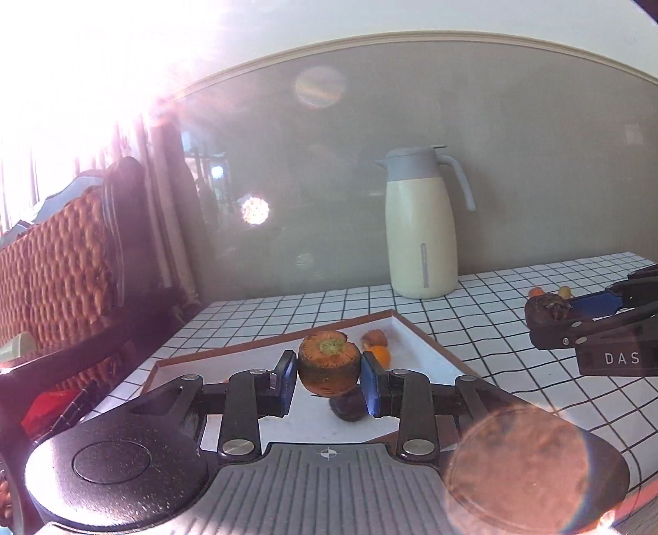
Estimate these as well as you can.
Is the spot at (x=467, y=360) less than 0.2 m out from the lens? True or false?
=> False.
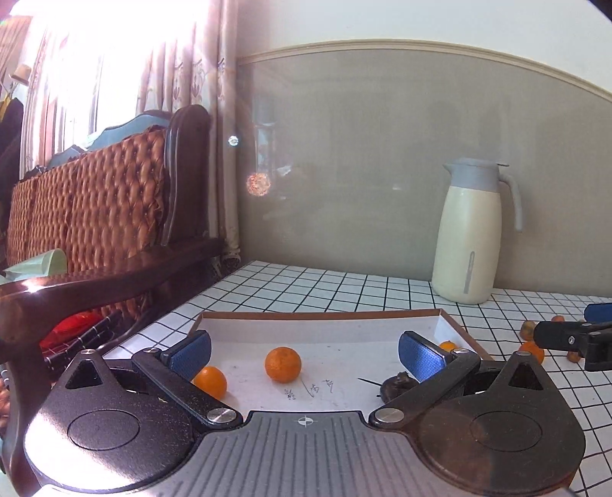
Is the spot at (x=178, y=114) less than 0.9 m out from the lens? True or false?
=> True.
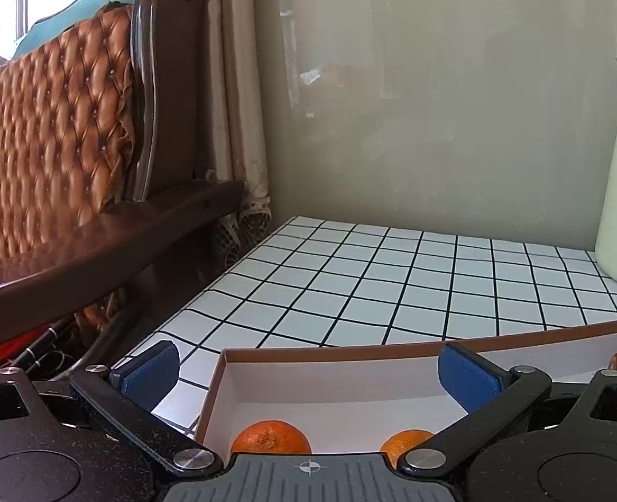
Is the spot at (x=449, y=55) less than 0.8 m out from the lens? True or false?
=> True.
